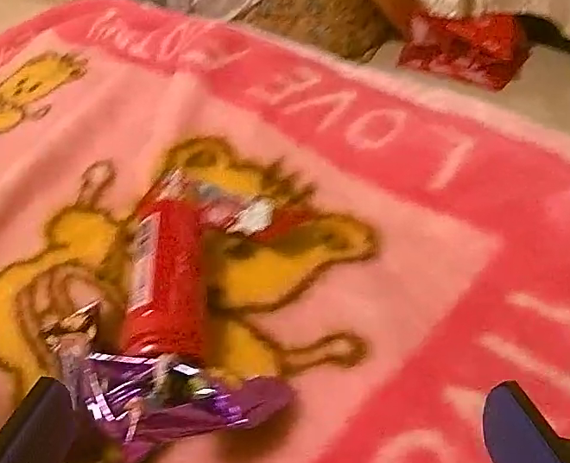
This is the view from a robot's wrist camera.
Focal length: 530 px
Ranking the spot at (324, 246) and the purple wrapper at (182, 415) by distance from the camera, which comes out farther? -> spot at (324, 246)
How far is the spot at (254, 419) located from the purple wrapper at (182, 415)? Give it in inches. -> 1.0
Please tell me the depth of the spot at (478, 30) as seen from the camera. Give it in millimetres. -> 1262
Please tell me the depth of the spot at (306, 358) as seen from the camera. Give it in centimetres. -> 21.1
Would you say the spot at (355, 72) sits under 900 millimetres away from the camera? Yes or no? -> Yes
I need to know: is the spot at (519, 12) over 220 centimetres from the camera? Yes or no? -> No
